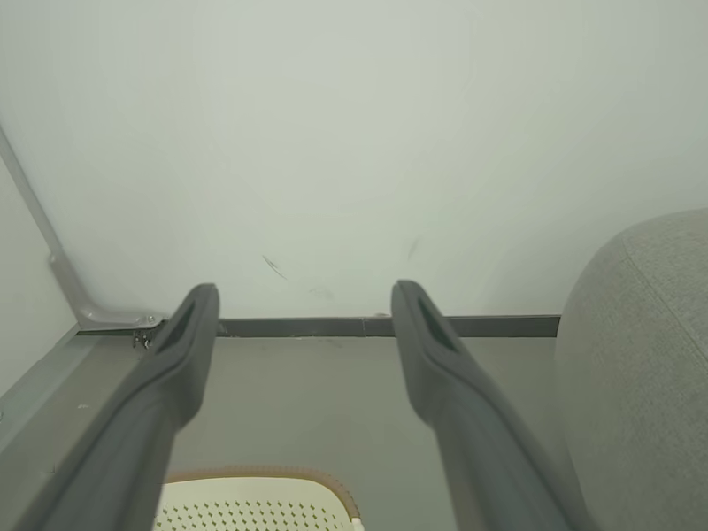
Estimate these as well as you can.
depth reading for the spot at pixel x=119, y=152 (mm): 808
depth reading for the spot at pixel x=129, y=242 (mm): 909
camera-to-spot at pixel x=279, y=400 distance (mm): 816
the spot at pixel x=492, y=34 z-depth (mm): 656
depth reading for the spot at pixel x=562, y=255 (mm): 808
